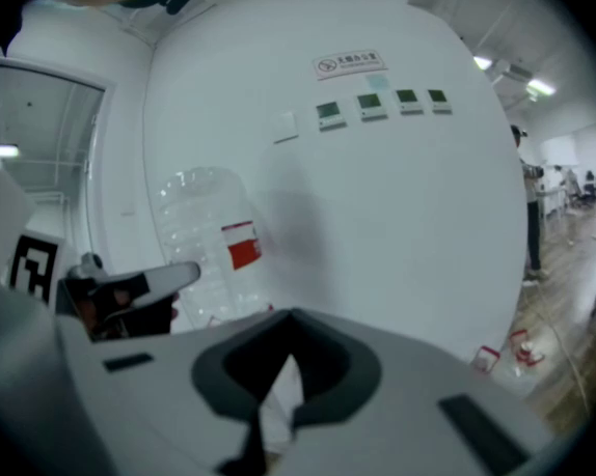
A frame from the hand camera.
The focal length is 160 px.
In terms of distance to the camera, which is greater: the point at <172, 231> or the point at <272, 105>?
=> point at <272, 105>
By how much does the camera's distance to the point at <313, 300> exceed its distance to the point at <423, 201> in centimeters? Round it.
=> 12
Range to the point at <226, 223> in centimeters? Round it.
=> 31
